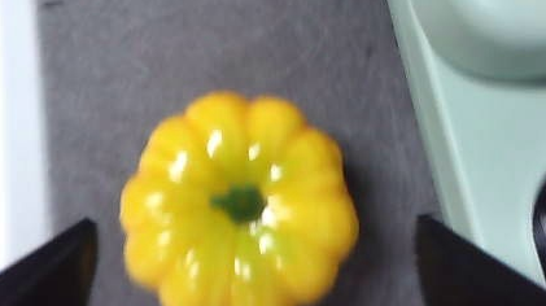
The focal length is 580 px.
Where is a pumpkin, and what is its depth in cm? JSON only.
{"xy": [239, 208], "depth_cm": 18.9}
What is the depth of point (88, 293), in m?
0.12
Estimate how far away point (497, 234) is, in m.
0.18
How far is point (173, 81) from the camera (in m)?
0.25
